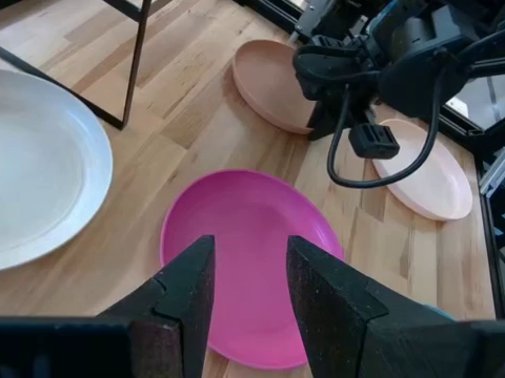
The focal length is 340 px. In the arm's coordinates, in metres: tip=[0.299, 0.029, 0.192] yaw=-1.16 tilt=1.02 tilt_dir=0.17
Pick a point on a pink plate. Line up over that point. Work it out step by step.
Pink plate: at (248, 242)
Going straight down, the gripper lands at: (143, 360)
Error right in the image ≈ 0.092 m
Error up in the image ≈ 0.118 m
Image right, in the arm's axes = (cos(yaw), sin(yaw)) = (cos(-1.16), sin(-1.16)) = (0.399, -0.917)
Image up, in the arm's axes = (-sin(yaw), cos(yaw)) = (0.917, 0.399)
Move = error right * image right + error up * image up = 0.092 * (0.399, -0.917) + 0.118 * (0.917, 0.399) = (0.145, -0.037) m
Target = tip + move = (0.299, 0.029) + (0.145, -0.037) = (0.444, -0.008) m
Distance to move = sqrt(0.145^2 + (-0.037)^2) = 0.150 m
Lined up to begin with (within 0.02 m)? 0.150 >= 0.02, so no
